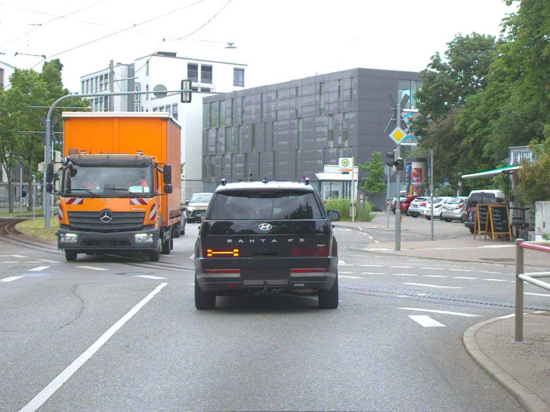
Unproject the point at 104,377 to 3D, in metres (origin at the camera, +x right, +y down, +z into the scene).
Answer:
(-1.41, 1.41, 9.78)

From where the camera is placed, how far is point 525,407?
25.9 ft

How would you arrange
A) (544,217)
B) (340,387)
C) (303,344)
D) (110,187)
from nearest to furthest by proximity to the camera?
(340,387), (303,344), (110,187), (544,217)

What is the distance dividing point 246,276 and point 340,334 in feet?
5.97

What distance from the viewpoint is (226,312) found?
50.5 feet

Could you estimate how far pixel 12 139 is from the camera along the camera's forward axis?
78.6 meters

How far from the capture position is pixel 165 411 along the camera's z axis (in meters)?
8.23

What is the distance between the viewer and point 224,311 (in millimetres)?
15601

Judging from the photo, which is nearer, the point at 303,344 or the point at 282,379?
the point at 282,379

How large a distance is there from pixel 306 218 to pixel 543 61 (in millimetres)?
32375

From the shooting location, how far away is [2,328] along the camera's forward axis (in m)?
14.0

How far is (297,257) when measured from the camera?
47.2 ft

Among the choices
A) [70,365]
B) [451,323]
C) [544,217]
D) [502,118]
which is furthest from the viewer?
[502,118]

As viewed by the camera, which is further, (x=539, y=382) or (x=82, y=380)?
(x=82, y=380)

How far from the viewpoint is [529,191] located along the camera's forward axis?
41994 millimetres

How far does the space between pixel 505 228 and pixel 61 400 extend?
32.0m

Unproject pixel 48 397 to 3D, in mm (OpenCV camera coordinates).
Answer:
(-1689, 1424, 8820)

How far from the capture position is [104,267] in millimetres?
25260

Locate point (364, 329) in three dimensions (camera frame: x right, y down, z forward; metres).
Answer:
(0.99, 1.36, 13.00)

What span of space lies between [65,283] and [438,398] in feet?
44.6

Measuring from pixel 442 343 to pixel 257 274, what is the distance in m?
3.36

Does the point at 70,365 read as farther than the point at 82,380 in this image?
Yes

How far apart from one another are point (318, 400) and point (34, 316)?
25.6 feet
